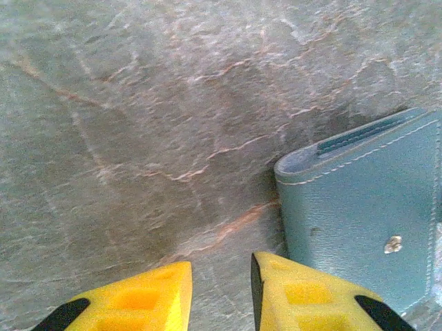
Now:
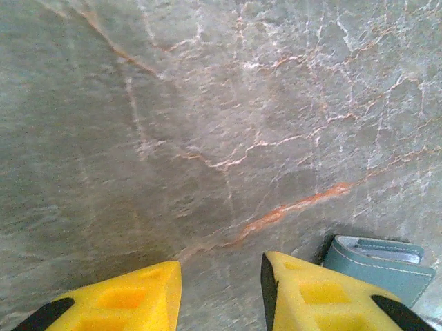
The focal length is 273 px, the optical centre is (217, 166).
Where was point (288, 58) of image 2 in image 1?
[234, 65]
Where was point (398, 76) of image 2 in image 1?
[363, 60]
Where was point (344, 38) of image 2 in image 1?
[293, 33]
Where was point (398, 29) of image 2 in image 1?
[353, 12]
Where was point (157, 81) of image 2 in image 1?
[102, 111]
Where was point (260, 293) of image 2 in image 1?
[249, 289]
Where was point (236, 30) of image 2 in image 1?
[172, 48]
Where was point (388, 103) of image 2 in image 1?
[356, 88]
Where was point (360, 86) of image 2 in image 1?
[321, 77]
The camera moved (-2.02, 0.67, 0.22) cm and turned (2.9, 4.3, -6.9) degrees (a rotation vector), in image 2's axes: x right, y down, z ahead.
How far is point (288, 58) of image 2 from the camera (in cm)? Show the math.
Match in image 1: (234, 65)
Lens distortion: small
Corrected for the turn = (234, 65) rotated by (-2.9, -4.3, 6.9) degrees = (224, 82)
Disparity in x = 224 - 288 = -64 px
Pixels from centre = 224 - 217 = 7 px
Depth = (focal length · move right - pixels from centre · move ahead) / disparity = (273 · (-2.02) - 7 · 0.22) / (-64) = (-551.46 - 1.54) / (-64) = -553 / (-64) = 8.6 cm
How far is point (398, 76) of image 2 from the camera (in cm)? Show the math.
Match in image 1: (363, 60)
Lens distortion: small
Corrected for the turn = (363, 60) rotated by (-2.9, -4.3, 6.9) degrees = (346, 95)
Disparity in x = 346 - 398 = -52 px
Pixels from centre = 346 - 217 = 129 px
Depth = (focal length · move right - pixels from centre · move ahead) / disparity = (273 · (-2.02) - 129 · 0.22) / (-52) = (-551.46 - 28.38) / (-52) = -579.84 / (-52) = 11.2 cm
